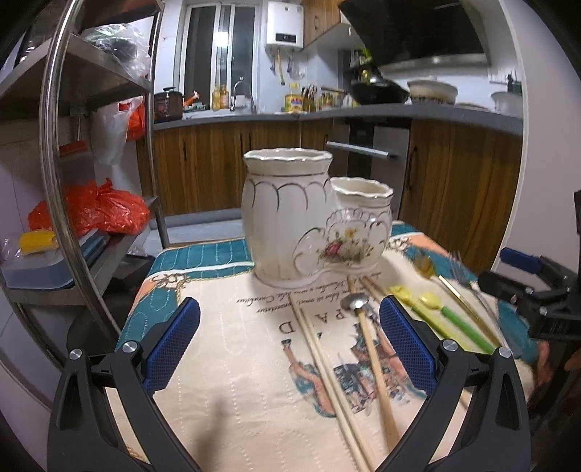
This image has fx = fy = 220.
Distance of the printed cloth seen at column 225, row 363 from the lens (cm)? Digits only. Answer: 14.6
Quick one: depth of the chopsticks seen at column 320, row 358 (cm)? Digits only. Answer: 15.4
Which lies at the greater depth: the wooden-handled spoon seen at column 370, row 349 or the spot at column 338, row 173? Answer: spot at column 338, row 173
need distance the wooden-handled spoon seen at column 370, row 349 to the chopsticks seen at column 320, row 358
In cm, please. Digits only. Answer: 4.3
Could you work out the distance between the printed cloth seen at column 225, row 363 and the spot at column 338, row 173 (cm)? Digits only. Answer: 110.7
How far from the camera would you say the spot at column 263, row 306 is (cm)? Digits only. Answer: 20.6
The spot at column 293, row 185: less than 30 centimeters from camera? Answer yes or no. Answer: yes
From the camera's point of view, which is nearer: the spot at column 351, row 51 or the spot at column 326, row 316? Answer: spot at column 326, row 316
